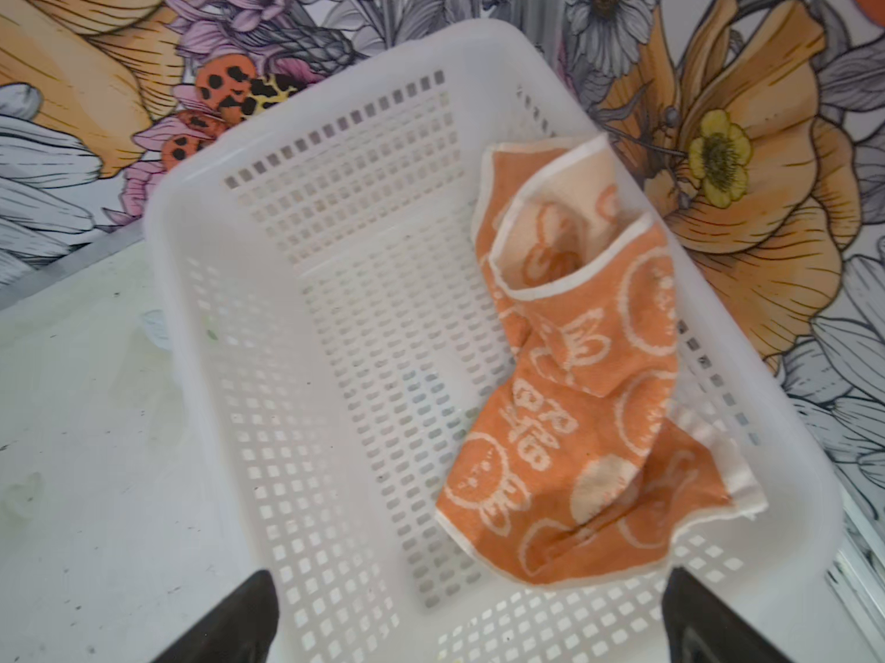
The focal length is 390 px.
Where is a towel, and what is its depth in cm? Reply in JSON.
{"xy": [590, 468], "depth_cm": 25.1}
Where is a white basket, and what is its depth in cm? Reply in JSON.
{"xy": [341, 354], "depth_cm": 32.1}
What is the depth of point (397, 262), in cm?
33.7
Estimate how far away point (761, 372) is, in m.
0.187
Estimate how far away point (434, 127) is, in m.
0.292
